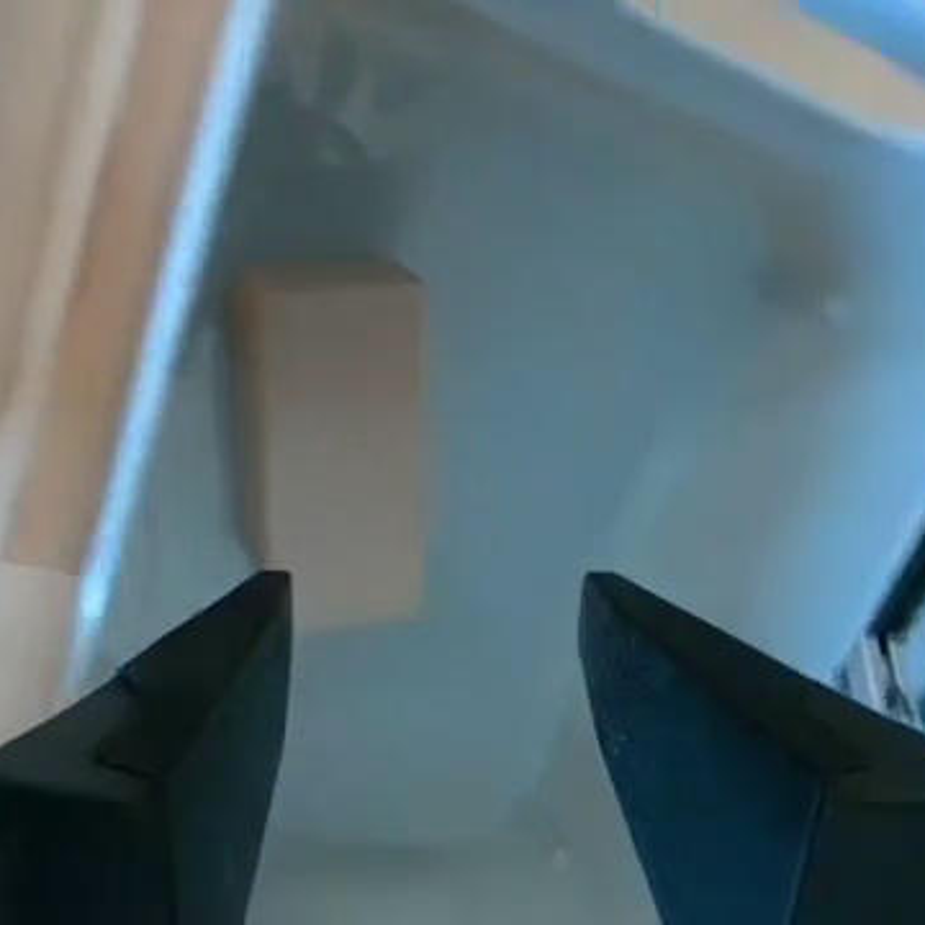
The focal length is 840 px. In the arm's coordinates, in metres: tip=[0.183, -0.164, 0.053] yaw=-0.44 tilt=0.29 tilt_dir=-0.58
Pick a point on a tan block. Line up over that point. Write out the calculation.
Tan block: pixel (332, 445)
Spot straight below the gripper: (359, 486)
Error right in the picture ≈ -0.004 m
Error up in the picture ≈ 0.008 m
Picture right, in the arm's axes = (cos(yaw), sin(yaw)) = (cos(-0.44), sin(-0.44)) = (0.905, -0.426)
Picture up, in the arm's axes = (-sin(yaw), cos(yaw)) = (0.426, 0.905)
Move = error right × picture right + error up × picture up = -0.004 × (0.905, -0.426) + 0.008 × (0.426, 0.905) = (0.000, 0.009) m
Target = tip + move = (0.183, -0.164) + (0.000, 0.009) = (0.183, -0.155) m
Length of the move = √(0.000² + 0.009²) = 0.009 m
Lined up before the move (within 0.02 m)? 0.009 < 0.02, so yes
